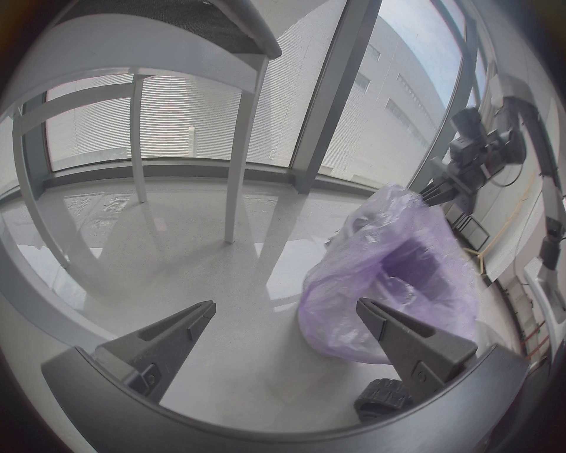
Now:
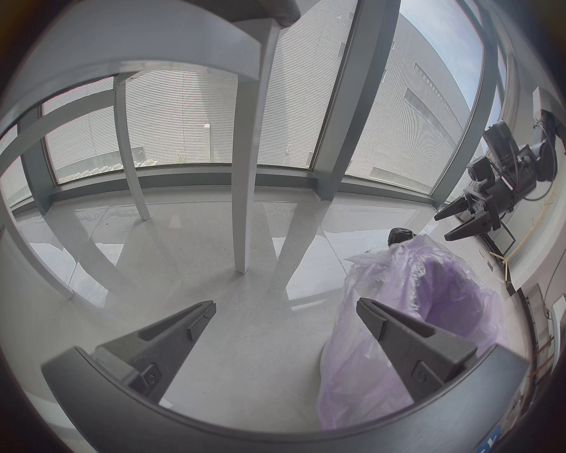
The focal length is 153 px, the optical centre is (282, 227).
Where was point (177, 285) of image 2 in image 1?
[173, 254]
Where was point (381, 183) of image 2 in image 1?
[353, 183]
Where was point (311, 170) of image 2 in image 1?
[290, 168]
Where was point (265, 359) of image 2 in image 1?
[250, 313]
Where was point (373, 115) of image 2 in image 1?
[346, 122]
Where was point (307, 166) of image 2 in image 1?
[287, 165]
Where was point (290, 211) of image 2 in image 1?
[272, 202]
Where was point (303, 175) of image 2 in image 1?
[283, 172]
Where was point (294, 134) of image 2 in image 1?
[276, 137]
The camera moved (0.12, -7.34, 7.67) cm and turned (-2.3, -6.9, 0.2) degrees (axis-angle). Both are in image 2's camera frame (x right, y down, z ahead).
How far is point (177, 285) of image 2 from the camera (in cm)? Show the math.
Match in image 1: (173, 254)
Lens distortion: too large to triangulate
Depth ≈ 27.8 cm
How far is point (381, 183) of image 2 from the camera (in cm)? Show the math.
Match in image 1: (353, 183)
Lens distortion: too large to triangulate
Depth ≈ 81.8 cm
